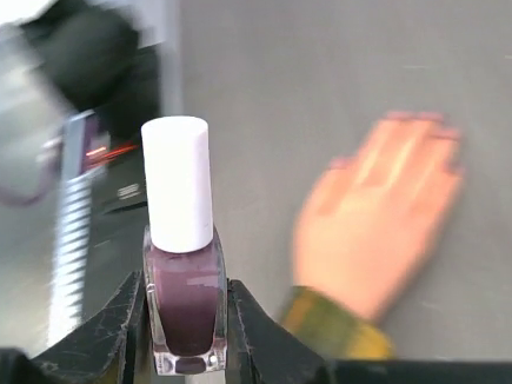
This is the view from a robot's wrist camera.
Q1. The plaid sleeve @ (323, 325) vs the nail polish bottle, which is nearer the lens?
A1. nail polish bottle

Q2. To grasp the nail polish bottle, what opening width is needed, in cm?
A2. 1.9

Q3. For a two-finger grasp, how wide is the white cap, in cm?
A3. 1.5

Q4. The length of the nail polish bottle is what, in cm?
A4. 6.6

Q5. Along its longest axis, how long is the white cap, in cm?
A5. 3.2

